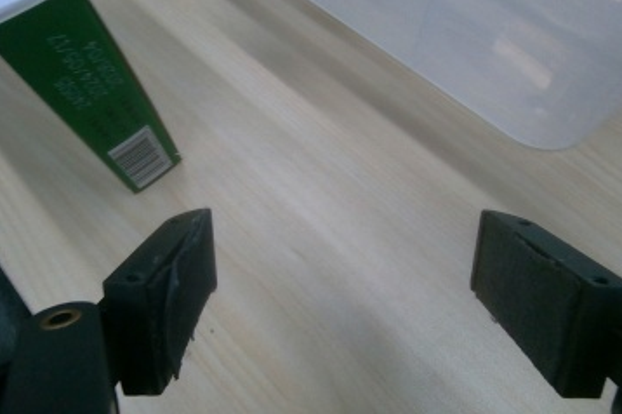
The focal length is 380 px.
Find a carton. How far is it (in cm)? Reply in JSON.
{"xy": [80, 75], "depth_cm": 11.6}
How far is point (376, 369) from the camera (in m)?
0.145
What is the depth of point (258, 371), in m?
0.145
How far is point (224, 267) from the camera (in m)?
0.162
